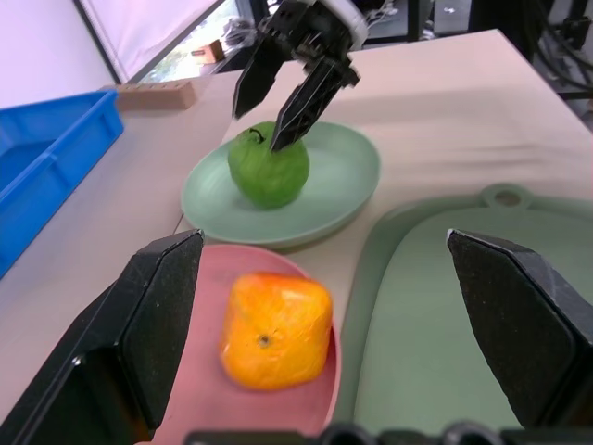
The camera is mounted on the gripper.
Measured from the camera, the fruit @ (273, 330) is 0.188 m away.
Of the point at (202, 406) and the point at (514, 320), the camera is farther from the point at (202, 406).
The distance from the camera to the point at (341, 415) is 0.200 m.
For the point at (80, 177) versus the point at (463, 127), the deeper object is the point at (80, 177).
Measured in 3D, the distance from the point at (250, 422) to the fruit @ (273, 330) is 0.064 m.
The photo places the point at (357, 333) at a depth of 0.233 m.
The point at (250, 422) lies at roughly 0.208 m from the camera.
